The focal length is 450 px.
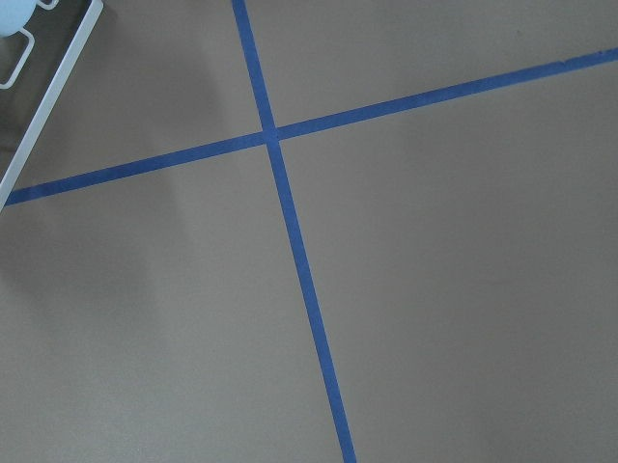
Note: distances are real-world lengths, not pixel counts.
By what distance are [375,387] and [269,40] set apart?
11.08 inches

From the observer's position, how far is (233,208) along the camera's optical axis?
347 mm

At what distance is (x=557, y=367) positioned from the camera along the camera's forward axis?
359 millimetres

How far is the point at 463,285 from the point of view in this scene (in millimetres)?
354

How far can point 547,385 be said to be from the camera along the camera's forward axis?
36.0 centimetres

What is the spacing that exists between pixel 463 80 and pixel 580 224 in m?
0.147

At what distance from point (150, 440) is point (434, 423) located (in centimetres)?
22.5

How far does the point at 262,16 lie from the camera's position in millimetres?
341

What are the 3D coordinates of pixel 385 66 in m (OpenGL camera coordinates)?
(0.059, 0.129, -0.346)

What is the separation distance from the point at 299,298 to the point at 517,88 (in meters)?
0.236

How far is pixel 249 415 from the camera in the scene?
0.354 metres

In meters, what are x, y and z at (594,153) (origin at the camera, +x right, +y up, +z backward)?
(0.224, 0.063, -0.353)

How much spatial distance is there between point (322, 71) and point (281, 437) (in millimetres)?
288

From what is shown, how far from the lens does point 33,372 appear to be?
34.8cm

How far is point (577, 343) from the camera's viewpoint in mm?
359

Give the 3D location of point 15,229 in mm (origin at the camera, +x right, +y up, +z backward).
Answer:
(-224, 4, -342)

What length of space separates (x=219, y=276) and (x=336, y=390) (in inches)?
5.07

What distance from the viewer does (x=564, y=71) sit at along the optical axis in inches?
13.76

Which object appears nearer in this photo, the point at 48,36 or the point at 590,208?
the point at 48,36
